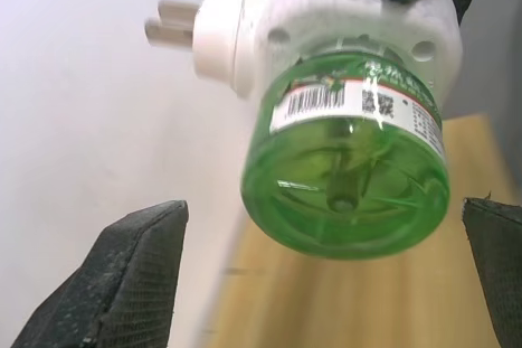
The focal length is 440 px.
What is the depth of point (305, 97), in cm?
9.6
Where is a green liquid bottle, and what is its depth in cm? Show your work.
Pixel: (326, 184)
Edge pixels: (345, 50), (345, 259)
Size in the image = 259 − 50 = 209 px
Physical size ≈ 5.2 cm
Depth = focal length × physical size / size in the image = 440 × 5.2 / 209 = 10.9 cm
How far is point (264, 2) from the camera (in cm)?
12.0
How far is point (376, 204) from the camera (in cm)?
10.5
